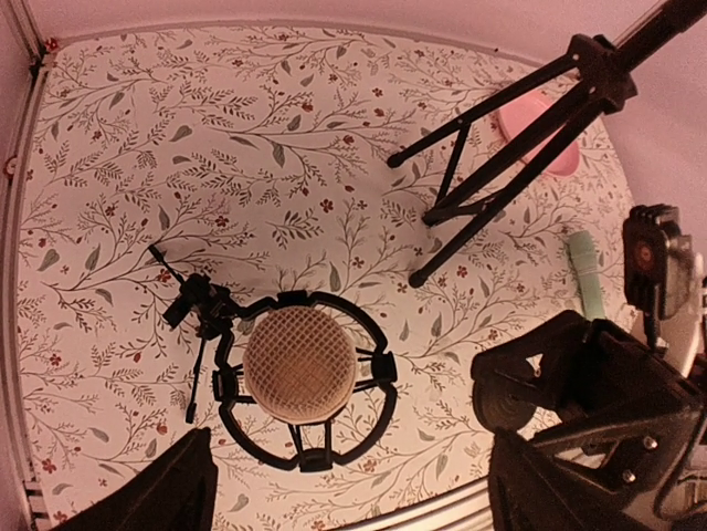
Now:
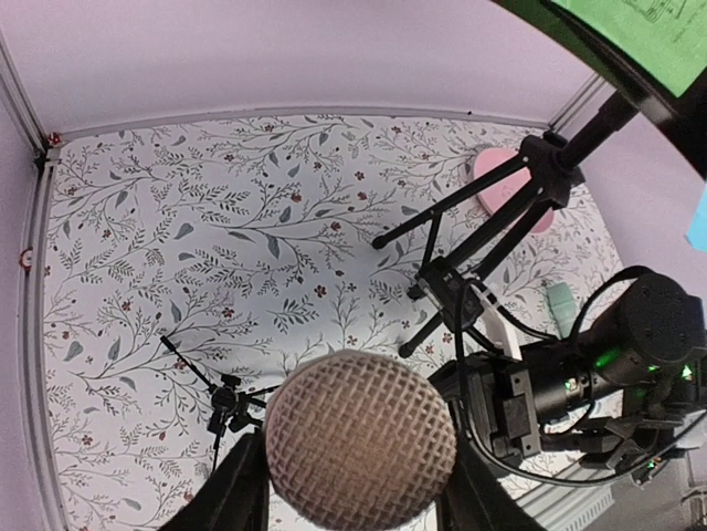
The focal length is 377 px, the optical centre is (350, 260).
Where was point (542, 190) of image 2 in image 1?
[595, 90]
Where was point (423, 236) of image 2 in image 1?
[442, 161]
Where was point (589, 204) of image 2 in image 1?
[613, 159]
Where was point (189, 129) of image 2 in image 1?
[197, 34]
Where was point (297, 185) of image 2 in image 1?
[310, 95]
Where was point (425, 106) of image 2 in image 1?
[451, 35]
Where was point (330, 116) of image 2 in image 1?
[350, 32]
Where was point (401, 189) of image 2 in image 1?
[421, 111]
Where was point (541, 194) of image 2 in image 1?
[593, 93]
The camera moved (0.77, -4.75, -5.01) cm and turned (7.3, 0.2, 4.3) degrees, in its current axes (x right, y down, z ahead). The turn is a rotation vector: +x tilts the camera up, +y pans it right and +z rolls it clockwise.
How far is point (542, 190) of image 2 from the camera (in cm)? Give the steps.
Same point in image 1: (595, 90)
Lens distortion: too large to triangulate
Estimated depth ~ 26.7 cm
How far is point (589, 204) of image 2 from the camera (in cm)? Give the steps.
Same point in image 1: (613, 159)
Lens distortion: too large to triangulate
Estimated depth ~ 77.3 cm
